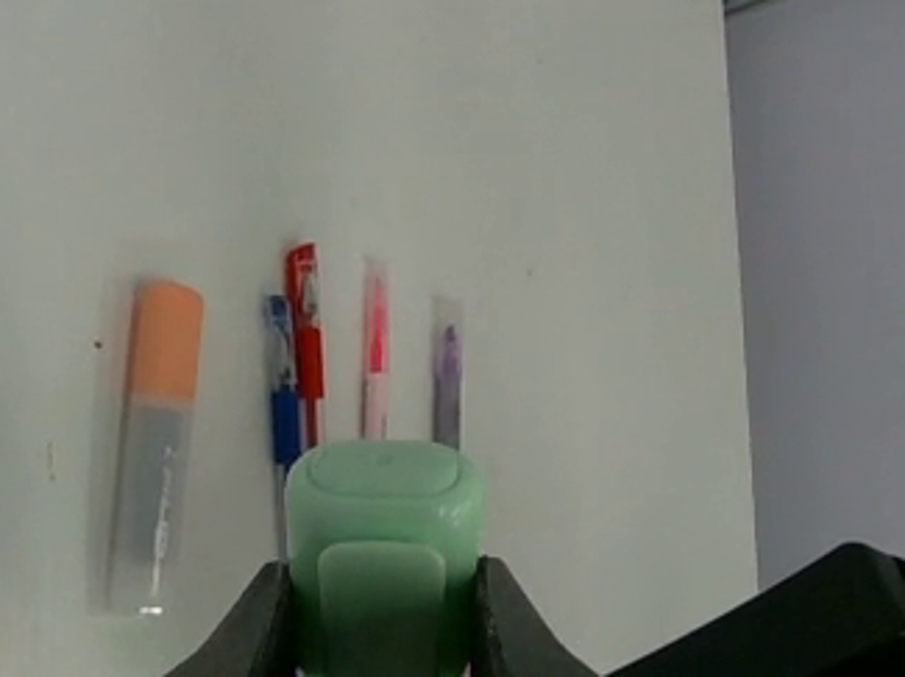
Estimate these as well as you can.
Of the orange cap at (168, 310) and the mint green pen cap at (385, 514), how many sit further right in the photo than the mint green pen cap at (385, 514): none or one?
none
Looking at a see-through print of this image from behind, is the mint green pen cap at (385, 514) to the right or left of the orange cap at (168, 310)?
left
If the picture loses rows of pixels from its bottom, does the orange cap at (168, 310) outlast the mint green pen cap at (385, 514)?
yes
